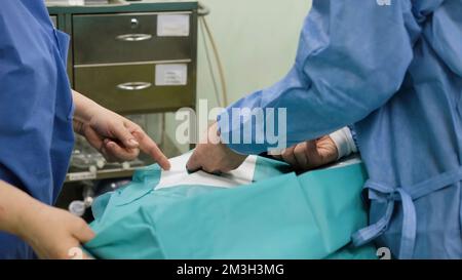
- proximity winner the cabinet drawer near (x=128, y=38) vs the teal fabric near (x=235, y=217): The teal fabric
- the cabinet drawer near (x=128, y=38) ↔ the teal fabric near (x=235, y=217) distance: 177.0 cm
